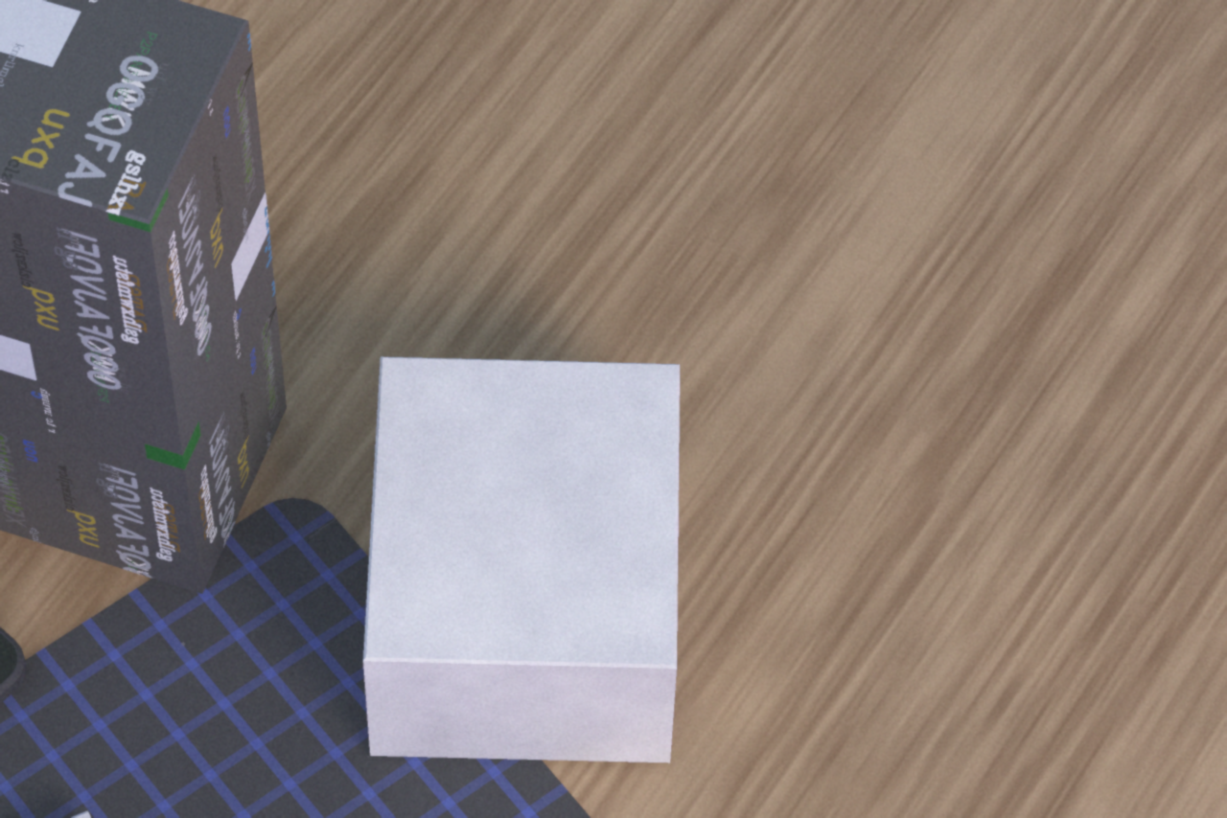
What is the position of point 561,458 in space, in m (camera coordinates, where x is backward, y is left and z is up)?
(-1.201, 0.016, -0.015)

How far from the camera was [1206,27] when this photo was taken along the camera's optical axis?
4.490 ft

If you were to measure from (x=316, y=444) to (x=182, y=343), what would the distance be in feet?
0.476

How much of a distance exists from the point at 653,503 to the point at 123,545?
169 mm

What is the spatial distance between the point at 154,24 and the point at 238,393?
0.498ft

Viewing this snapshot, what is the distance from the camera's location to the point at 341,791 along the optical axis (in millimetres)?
1213

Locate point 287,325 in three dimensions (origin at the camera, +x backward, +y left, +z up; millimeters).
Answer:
(-1299, 106, 27)

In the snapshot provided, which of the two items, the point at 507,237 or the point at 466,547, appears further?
the point at 507,237

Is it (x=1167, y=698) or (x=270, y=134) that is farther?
(x=270, y=134)

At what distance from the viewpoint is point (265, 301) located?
1.214m

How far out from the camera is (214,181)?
1.119 m

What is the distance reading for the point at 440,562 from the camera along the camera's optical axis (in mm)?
1182

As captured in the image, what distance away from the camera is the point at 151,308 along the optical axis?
1.107m

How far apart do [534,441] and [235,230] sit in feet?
0.378

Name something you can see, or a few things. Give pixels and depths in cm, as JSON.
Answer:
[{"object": "box", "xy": [523, 560], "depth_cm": 118.3}]

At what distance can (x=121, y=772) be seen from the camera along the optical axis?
1215mm

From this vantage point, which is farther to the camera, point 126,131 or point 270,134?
point 270,134

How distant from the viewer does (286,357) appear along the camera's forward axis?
1.293 m
